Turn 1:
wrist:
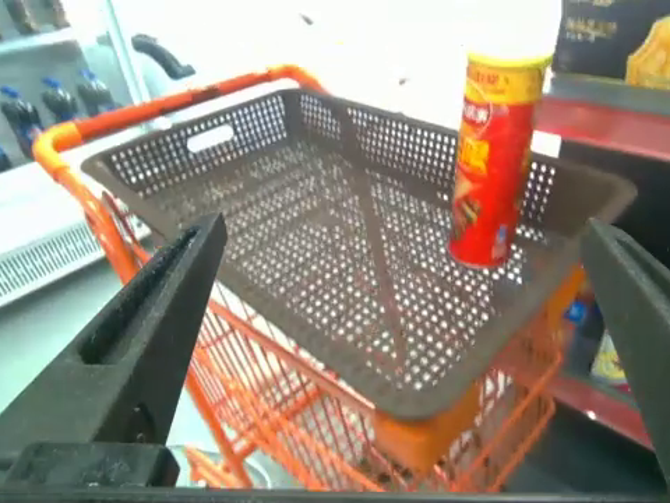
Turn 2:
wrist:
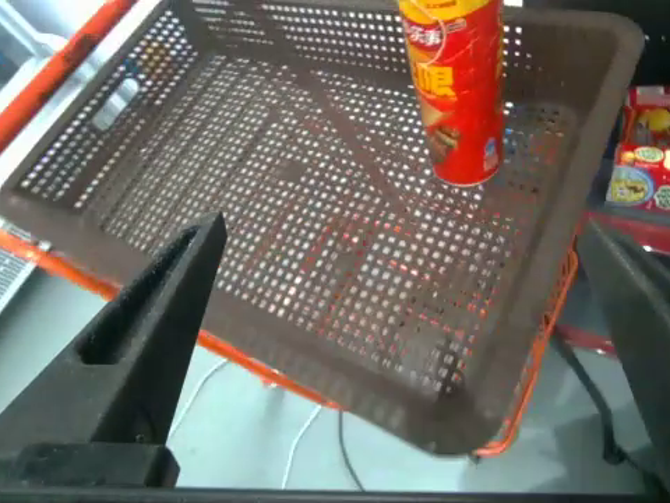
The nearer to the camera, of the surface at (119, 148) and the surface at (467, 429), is the surface at (467, 429).
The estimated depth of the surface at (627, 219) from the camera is 24.2 inches.
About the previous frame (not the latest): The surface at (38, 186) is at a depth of 60.0 inches.
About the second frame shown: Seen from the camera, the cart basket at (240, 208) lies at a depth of 18.6 inches.
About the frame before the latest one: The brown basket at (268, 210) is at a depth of 22.6 inches.
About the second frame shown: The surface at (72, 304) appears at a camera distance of 61.8 inches.
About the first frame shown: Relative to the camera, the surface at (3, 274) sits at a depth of 60.1 inches.
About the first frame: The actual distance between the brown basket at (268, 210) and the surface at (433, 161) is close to 8.6 inches.
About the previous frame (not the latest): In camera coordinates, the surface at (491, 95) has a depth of 13.8 inches.
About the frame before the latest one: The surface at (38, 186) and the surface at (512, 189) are 62.5 inches apart.
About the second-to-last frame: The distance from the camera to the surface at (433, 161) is 22.8 inches.
